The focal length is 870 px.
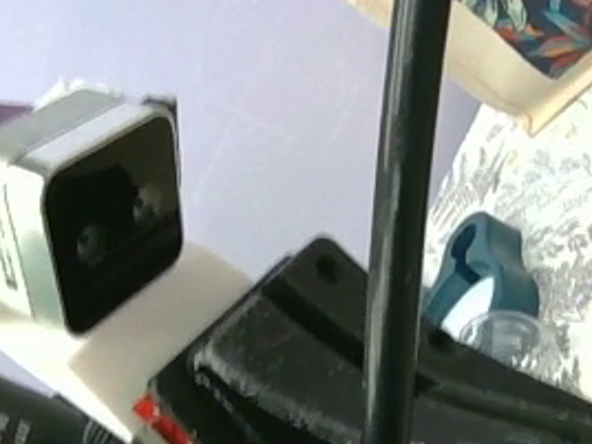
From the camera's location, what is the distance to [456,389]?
0.18 m

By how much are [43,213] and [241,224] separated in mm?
722

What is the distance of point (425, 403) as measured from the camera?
0.18 m

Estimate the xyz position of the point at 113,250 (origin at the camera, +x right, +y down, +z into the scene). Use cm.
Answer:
(-4.0, 0.7, 19.9)

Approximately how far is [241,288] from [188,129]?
0.68 metres

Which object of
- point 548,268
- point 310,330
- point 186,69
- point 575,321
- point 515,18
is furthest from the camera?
point 186,69

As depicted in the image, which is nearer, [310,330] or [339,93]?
[310,330]

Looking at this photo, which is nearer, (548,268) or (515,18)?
(548,268)

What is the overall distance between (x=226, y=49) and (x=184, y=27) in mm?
44

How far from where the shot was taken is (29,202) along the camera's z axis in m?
0.18

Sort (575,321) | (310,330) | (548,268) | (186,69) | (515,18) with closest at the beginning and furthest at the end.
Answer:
(310,330) < (575,321) < (548,268) < (515,18) < (186,69)

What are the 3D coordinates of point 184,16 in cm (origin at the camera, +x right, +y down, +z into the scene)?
(-10.4, -19.4, 88.5)

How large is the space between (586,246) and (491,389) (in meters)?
0.47

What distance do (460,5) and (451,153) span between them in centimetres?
24.8

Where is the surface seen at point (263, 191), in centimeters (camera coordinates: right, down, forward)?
(-3.1, -2.9, 90.6)

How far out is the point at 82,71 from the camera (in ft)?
2.81

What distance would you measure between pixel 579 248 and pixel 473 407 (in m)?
0.48

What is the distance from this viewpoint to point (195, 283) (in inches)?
8.64

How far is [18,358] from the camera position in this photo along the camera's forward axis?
197mm

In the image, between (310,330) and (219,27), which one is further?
(219,27)

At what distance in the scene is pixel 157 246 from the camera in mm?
214

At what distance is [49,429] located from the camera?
0.784 ft

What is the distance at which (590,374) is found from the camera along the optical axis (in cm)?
38.5
